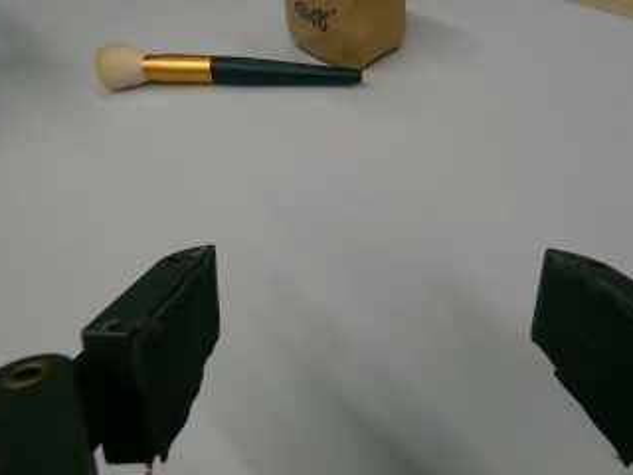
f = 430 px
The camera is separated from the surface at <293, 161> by 24.1cm.
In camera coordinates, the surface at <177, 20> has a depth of 36.2cm.
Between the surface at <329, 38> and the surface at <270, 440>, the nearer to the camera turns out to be the surface at <270, 440>.
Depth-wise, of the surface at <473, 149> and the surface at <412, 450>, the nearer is the surface at <412, 450>.
